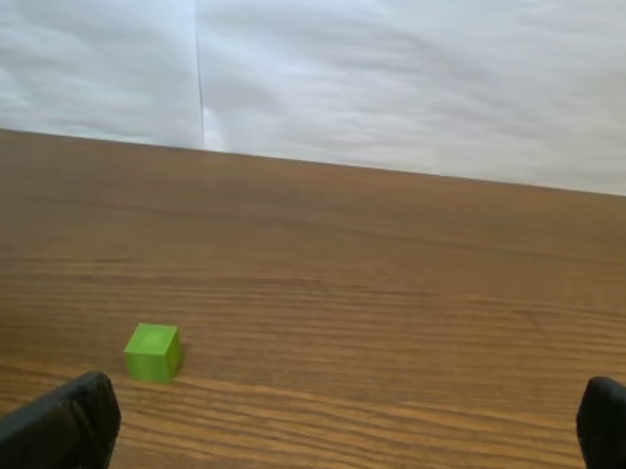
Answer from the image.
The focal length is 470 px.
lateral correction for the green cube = Left
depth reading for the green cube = 299mm
